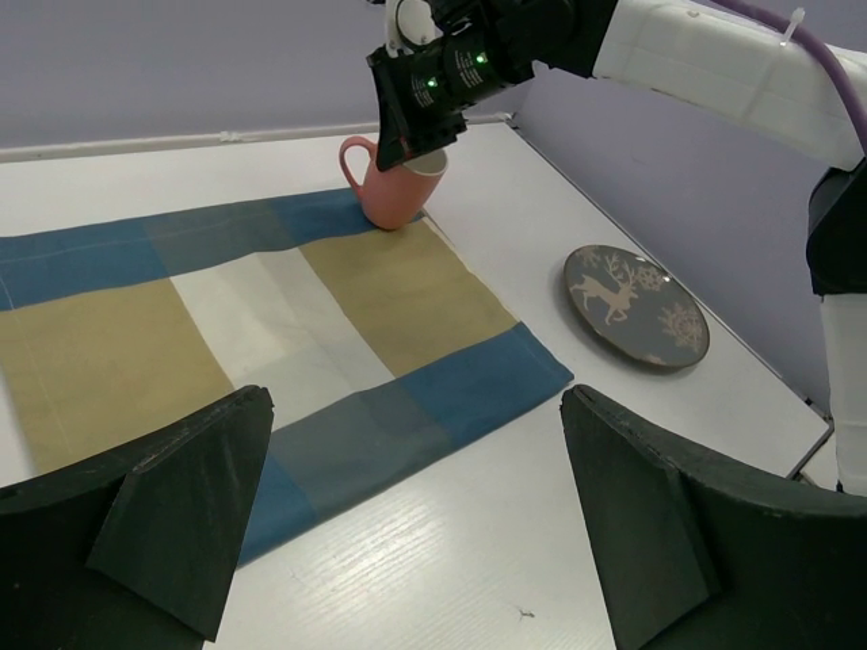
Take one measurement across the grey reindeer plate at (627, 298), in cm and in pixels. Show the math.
True span ≈ 21.3 cm
Edge pixels: (569, 256), (704, 357)
Span in the image = √((704 - 569)² + (357 - 256)²) = 169 px
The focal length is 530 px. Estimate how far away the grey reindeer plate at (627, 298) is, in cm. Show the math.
Depth = focal length × true span / span in the image = 530 × 21.3 / 169 = 66.8 cm
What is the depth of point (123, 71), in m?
0.571
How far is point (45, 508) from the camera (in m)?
0.065
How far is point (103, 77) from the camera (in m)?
0.565
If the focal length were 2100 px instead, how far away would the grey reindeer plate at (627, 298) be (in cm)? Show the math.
Depth = focal length × true span / span in the image = 2100 × 21.3 / 169 = 264.7 cm
